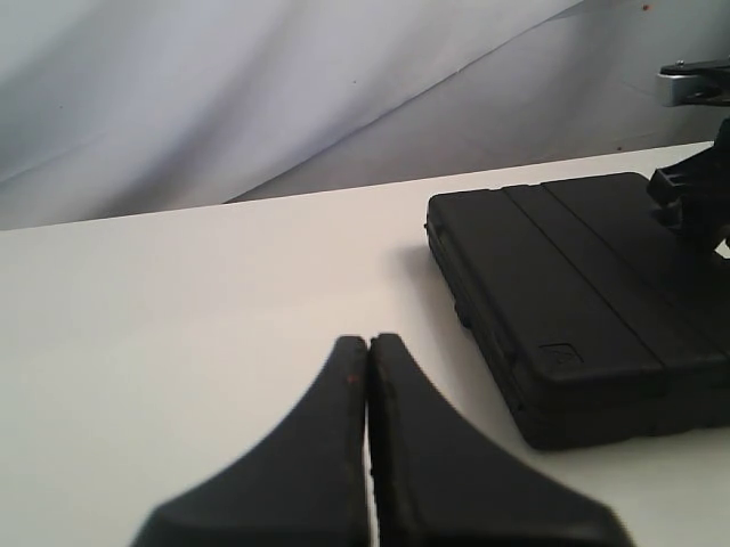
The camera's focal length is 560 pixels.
Question: How far is the spot at x=496, y=247 from where the picture was taken, in centimeters?
Answer: 44.9 centimetres

Question: How far is the spot at x=274, y=39 from where the picture was taken, in centimeters?
Answer: 87.0 centimetres

Question: How far is the spot at x=607, y=392 from where the picture was taken, in centimeters?
Answer: 32.1 centimetres

Question: How far is the spot at x=25, y=83 from where the picture was taken, in centimeters?
Answer: 82.9 centimetres

Question: How far is the spot at x=204, y=250 from where the picture was taken, in centimeters?
Answer: 58.8 centimetres

Question: How far is the spot at x=387, y=304 from where the picture was taken, in centimeters?
Answer: 48.1 centimetres

